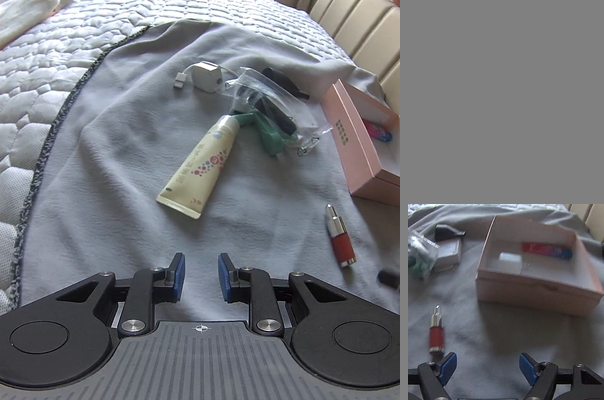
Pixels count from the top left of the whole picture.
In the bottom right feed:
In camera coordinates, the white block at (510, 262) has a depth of 27.1 cm.
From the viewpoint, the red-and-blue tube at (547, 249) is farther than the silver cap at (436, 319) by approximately 13.7 cm.
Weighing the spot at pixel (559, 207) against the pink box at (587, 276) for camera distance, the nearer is the pink box at (587, 276).
